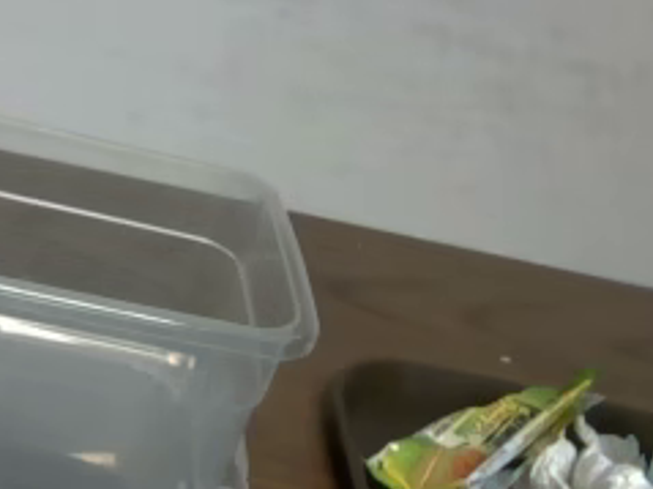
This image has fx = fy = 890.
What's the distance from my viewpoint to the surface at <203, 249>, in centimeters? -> 38.5 cm
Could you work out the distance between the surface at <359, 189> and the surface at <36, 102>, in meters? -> 0.233 m
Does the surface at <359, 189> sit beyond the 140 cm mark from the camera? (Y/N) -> N
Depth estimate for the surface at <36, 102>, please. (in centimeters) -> 57.6 cm
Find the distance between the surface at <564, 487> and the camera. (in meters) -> 0.385 m
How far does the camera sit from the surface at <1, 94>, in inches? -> 22.4 in
